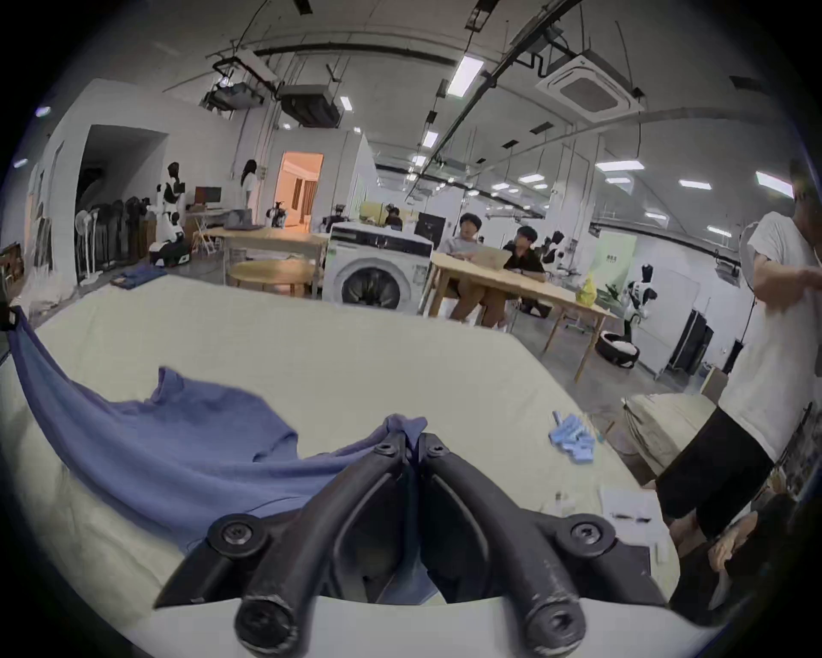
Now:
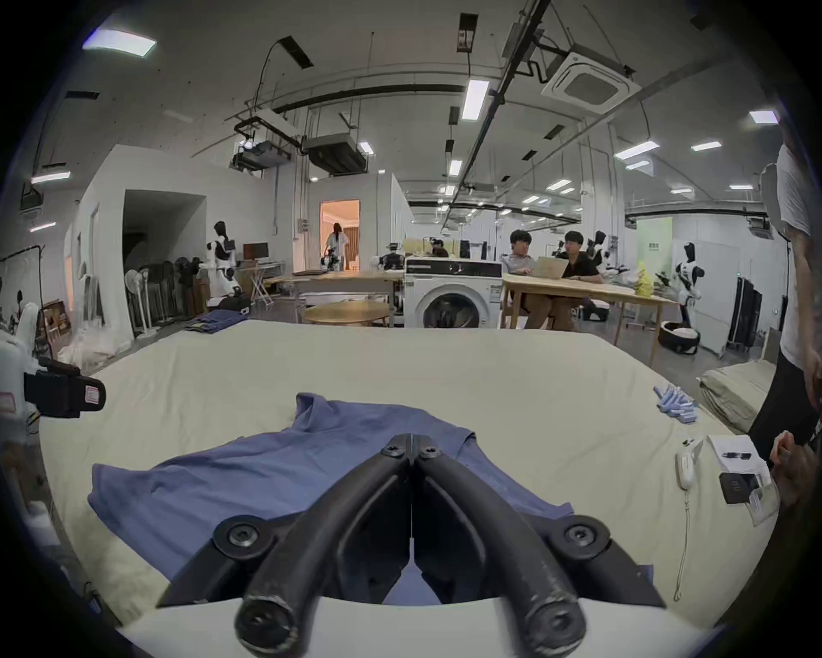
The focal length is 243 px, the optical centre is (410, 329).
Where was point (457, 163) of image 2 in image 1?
[433, 136]
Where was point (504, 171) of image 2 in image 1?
[482, 154]
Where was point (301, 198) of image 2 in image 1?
[264, 145]
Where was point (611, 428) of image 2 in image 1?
[470, 457]
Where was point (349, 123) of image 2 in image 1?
[334, 76]
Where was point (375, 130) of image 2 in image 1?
[358, 88]
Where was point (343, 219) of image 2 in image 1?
[303, 172]
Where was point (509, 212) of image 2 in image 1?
[477, 194]
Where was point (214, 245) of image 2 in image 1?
[164, 187]
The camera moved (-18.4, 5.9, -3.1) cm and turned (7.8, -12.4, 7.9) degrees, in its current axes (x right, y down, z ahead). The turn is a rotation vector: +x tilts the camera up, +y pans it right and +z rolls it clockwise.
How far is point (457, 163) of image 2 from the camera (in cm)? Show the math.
In image 1: (433, 136)
Lens distortion: too large to triangulate
Depth ≈ 580.3 cm
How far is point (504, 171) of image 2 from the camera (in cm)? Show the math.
In image 1: (482, 154)
Lens distortion: too large to triangulate
Depth ≈ 751.1 cm
